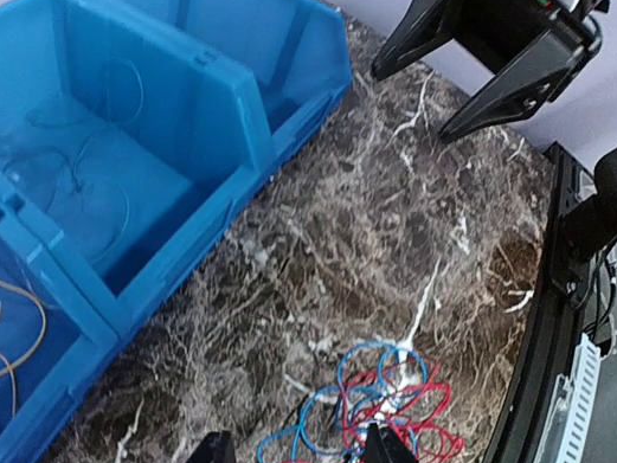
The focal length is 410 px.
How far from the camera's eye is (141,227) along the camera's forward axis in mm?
284

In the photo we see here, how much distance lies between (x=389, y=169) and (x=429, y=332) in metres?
0.168

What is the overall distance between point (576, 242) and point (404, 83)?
11.71 inches

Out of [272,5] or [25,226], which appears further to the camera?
[272,5]

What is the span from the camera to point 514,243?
0.415 m

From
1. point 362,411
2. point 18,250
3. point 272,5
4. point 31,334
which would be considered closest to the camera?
point 18,250

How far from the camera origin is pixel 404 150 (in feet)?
1.403

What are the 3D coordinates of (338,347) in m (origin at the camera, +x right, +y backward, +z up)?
(0.022, -0.290, -0.085)

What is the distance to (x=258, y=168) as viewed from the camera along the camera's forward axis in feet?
0.895

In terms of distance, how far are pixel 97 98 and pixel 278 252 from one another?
20.4cm

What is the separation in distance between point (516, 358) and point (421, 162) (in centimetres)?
22.5

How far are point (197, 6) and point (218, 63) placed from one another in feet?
0.646

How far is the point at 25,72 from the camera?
26.8 centimetres

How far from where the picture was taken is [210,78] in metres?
0.234

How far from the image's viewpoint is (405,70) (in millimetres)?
522

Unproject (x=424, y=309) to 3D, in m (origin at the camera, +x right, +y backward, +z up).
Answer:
(0.099, -0.331, -0.066)

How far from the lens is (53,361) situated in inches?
8.34

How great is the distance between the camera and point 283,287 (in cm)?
30.1

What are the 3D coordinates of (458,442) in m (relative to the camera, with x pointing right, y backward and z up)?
(0.120, -0.276, -0.165)

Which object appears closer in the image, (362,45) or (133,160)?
(133,160)

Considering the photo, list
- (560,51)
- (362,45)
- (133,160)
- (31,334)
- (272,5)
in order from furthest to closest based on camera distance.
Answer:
1. (362,45)
2. (272,5)
3. (133,160)
4. (31,334)
5. (560,51)

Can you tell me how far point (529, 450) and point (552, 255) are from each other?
8.84 inches

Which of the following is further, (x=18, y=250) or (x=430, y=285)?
(x=430, y=285)
